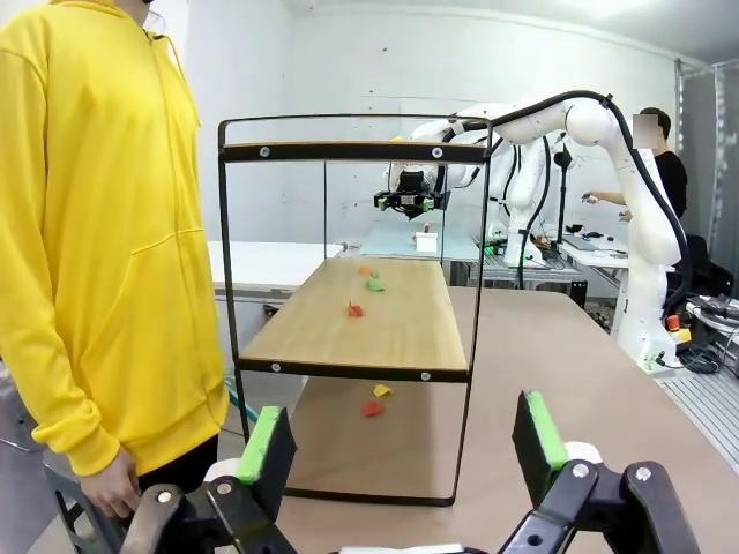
Work out which of the point at 225,22 and the point at 580,173 is closer to the camera. the point at 225,22
Between the point at 51,478 and the point at 692,165, what's closest to the camera? the point at 51,478
distance camera the point at 633,96 3.23 m
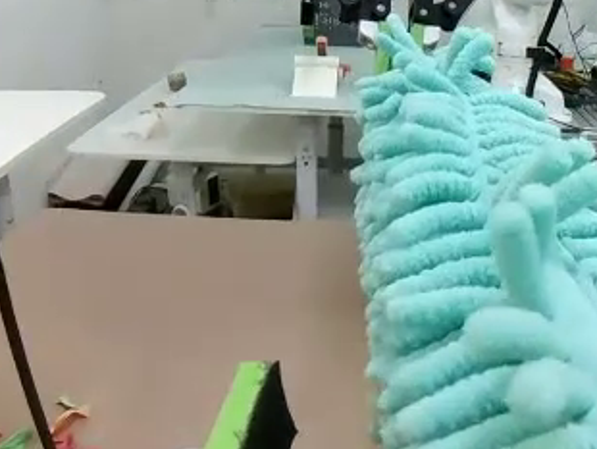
Work out which of the point at 237,137 and the point at 6,103 is closer to the camera. the point at 6,103
Between the point at 110,313 and the point at 305,93, what's closest to the camera? the point at 110,313
distance camera the point at 314,424 0.44 m
